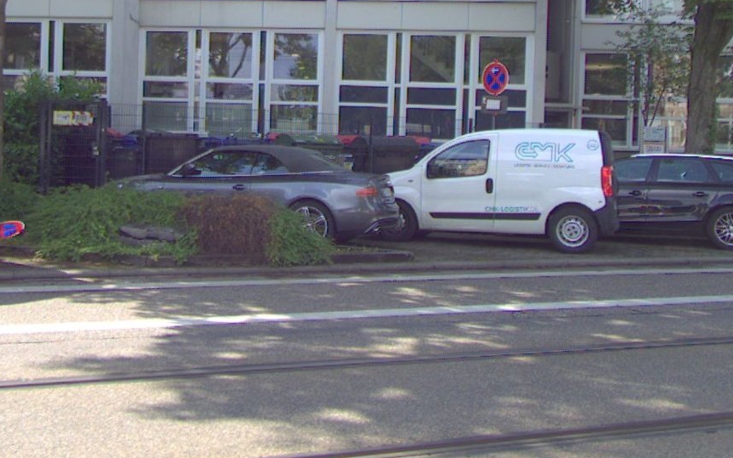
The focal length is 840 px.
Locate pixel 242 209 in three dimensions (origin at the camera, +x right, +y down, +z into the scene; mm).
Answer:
(-1504, -216, 10050)

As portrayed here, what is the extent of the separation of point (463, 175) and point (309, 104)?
10.8m

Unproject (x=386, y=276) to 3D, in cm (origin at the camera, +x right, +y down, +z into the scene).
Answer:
(17, 47, 910)

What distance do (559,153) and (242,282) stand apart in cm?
592

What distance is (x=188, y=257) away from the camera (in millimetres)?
9259

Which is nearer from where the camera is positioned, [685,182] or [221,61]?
[685,182]

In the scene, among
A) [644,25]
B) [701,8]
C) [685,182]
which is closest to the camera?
[685,182]

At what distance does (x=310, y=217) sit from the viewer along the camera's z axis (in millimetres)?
10261

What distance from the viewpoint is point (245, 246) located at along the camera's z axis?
9658 mm

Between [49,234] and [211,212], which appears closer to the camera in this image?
[49,234]

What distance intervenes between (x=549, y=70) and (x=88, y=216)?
67.8ft

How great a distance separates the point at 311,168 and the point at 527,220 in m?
3.32

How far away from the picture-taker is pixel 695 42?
1680 centimetres

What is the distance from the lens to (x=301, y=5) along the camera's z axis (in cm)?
2248

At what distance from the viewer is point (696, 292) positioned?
358 inches

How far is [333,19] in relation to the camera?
73.9ft

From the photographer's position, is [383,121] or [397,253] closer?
[397,253]

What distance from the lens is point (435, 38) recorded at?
27.1m

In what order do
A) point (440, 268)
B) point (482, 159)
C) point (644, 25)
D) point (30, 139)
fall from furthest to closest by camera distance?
point (644, 25) > point (30, 139) > point (482, 159) > point (440, 268)

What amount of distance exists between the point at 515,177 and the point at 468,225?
3.31ft

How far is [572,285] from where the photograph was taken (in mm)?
9066

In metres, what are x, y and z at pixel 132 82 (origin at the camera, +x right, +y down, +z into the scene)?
(-6.50, -3.87, 22.46)

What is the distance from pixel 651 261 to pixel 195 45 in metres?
14.5
